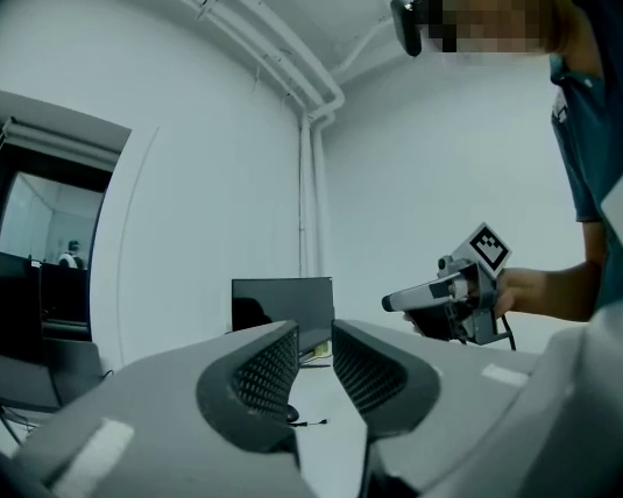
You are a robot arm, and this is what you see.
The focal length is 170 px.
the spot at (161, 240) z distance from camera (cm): 58
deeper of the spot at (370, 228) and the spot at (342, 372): spot at (370, 228)
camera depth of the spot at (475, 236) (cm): 19
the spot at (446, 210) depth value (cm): 100
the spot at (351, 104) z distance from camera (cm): 152
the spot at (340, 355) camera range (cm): 10
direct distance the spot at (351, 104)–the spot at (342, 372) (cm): 221
